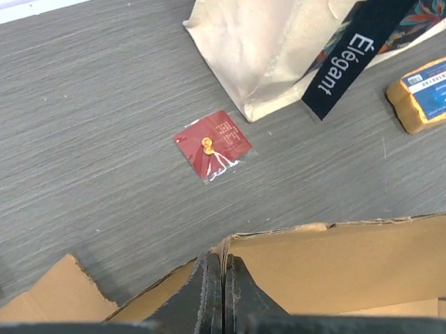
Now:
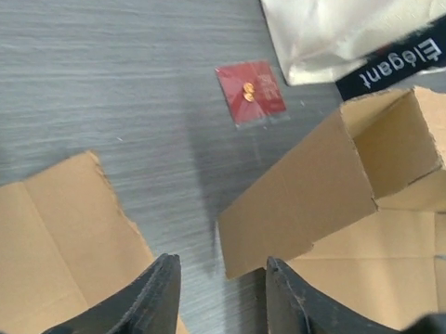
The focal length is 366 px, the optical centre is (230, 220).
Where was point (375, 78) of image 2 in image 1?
[331, 84]
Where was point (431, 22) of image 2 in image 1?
[345, 21]
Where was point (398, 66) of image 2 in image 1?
[344, 67]
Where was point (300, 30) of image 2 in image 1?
[237, 73]
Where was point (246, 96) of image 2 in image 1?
[206, 150]
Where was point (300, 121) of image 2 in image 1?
[272, 151]
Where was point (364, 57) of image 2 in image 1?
[311, 70]
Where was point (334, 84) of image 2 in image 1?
[302, 101]
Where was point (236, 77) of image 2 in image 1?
[193, 137]
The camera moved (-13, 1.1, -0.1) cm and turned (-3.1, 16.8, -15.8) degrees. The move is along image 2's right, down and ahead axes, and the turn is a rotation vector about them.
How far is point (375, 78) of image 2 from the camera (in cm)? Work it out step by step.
In image 1: (331, 84)
Lens distortion: small
With the camera's turn undone = (331, 84) rotated by (3.1, -16.8, 15.8) degrees = (258, 86)
Shift in x = 258 − 375 = -117 px
Pixels from centre = 258 − 230 = 28 px
Depth = (focal length × move right − pixels from centre × move ahead) / shift = (366 × (-13) − 28 × (-0.1)) / (-117) = (-4758 − (-2.8)) / (-117) = -4755.2 / (-117) = 40.6 cm
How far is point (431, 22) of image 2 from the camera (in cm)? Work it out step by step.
In image 1: (345, 21)
Lens distortion: small
With the camera's turn undone = (345, 21) rotated by (3.1, -16.8, 15.8) degrees = (287, 33)
Shift in x = 287 − 431 = -144 px
Pixels from centre = 287 − 230 = 57 px
Depth = (focal length × move right − pixels from centre × move ahead) / shift = (366 × (-13) − 57 × (-0.1)) / (-144) = (-4758 − (-5.7)) / (-144) = -4752.3 / (-144) = 33.0 cm
